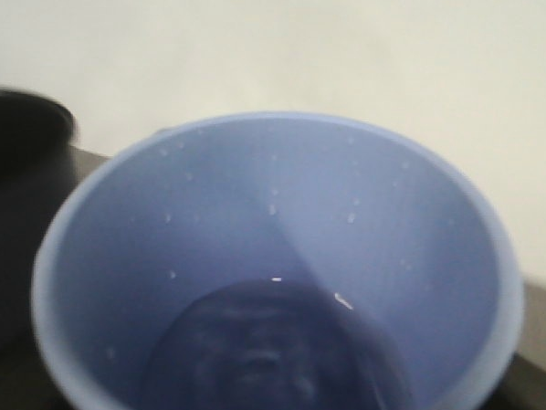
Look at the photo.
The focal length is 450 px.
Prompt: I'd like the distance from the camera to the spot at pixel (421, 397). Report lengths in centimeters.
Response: From where the picture was taken, the spot at pixel (421, 397) is about 10.3 centimeters away.

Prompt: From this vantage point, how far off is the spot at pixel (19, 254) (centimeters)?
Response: The distance from the camera to the spot at pixel (19, 254) is 21.2 centimeters.

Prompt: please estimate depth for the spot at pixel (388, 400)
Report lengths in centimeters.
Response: From the lens, the spot at pixel (388, 400) is about 11.5 centimeters away.

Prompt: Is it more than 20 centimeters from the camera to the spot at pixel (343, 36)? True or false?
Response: true

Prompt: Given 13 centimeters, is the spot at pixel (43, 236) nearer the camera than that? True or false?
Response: false

